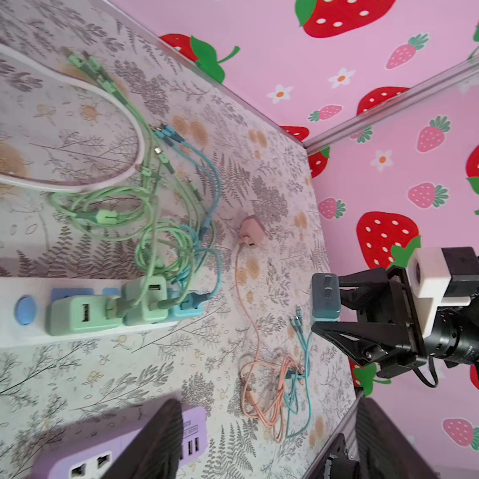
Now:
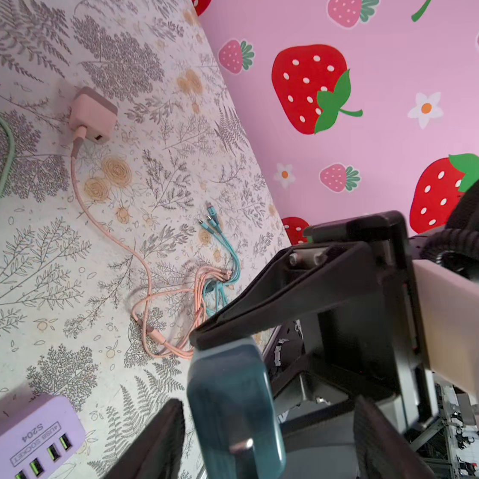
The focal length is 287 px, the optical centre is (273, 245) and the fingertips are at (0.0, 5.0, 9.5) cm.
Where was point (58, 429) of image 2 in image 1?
[196, 432]
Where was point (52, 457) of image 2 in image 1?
[188, 451]
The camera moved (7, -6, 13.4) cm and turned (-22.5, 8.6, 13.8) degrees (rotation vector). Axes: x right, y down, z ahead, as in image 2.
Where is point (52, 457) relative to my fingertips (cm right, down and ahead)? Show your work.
Same point in image 1: (188, 451)
Lens distortion: small
Without the rotation = (188, 451) rotated by (22.5, -8.6, -13.8) degrees = (192, 334)
Parallax in x = 192 - 52 = 140 px
Pixels from centre = 192 - 273 = -81 px
Depth = (focal length * move right - pixels from centre * move ahead) / parallax = (287 * 7 - (-81) * 13.4) / 140 = (2009 - (-1085.4)) / 140 = 3094.4 / 140 = 22.1 cm
Right of the camera ≈ -17.0 cm
Down from the camera ≈ 15.4 cm
From the fingertips = (right, down, depth) - fingertips = (-17.0, 15.4, 22.1) - (0.0, 5.0, 9.5) = (-17.0, 10.4, 12.6) cm
Between the fingers? no
